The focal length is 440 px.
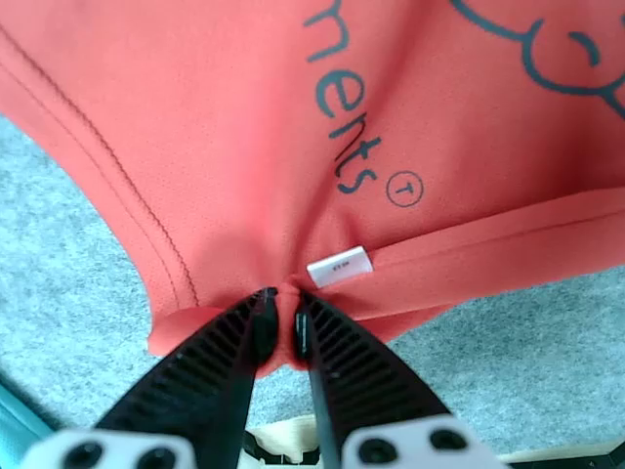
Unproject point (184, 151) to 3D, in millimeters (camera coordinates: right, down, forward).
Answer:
(-36, -24, 136)

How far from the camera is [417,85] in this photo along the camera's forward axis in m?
0.126

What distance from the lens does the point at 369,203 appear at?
0.142 m

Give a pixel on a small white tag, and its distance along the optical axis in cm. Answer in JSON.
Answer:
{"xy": [339, 265], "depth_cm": 14.6}

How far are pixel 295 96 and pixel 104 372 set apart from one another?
14.5 cm

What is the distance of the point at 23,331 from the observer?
181 millimetres

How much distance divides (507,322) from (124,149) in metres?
0.155

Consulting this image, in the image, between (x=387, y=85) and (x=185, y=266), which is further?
(x=185, y=266)

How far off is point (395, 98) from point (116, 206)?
3.64 inches

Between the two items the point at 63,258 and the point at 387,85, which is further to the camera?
the point at 63,258

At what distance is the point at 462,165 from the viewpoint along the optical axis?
0.136 meters

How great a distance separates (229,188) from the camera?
0.141 metres

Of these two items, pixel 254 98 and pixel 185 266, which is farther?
pixel 185 266

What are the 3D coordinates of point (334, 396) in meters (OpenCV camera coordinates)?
(0.006, 0.033, 0.088)

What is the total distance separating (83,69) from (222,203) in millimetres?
54

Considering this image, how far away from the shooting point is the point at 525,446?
0.221 meters

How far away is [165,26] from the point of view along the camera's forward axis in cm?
11.7

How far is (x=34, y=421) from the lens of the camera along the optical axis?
20.3 cm
